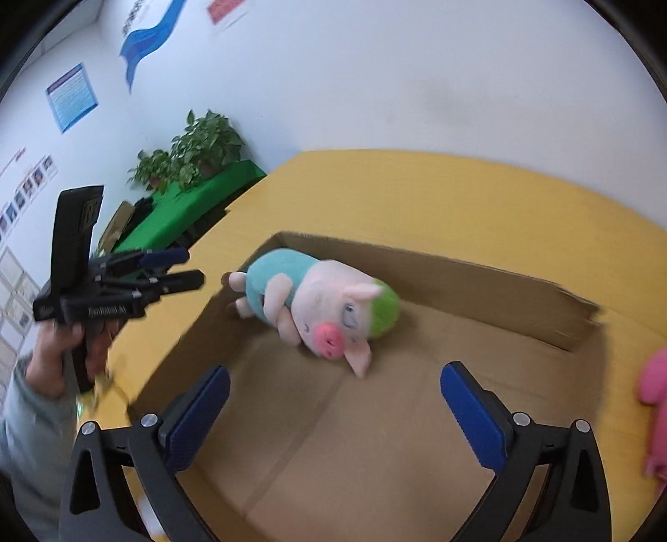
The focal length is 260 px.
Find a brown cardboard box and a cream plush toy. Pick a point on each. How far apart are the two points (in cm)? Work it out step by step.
Brown cardboard box: at (311, 452), depth ≈ 22.8 cm
Cream plush toy: at (329, 305), depth ≈ 24.5 cm
Difference in the image plane ≈ 15.7 cm
Depth difference = 24.5 - 22.8 = 1.7 cm
Distance = √(difference in the image plane² + depth difference²) = √(15.7² + 1.7²) = 15.8 cm
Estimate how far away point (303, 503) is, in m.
0.19
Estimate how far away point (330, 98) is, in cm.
63.8
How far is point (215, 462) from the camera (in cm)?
23.7
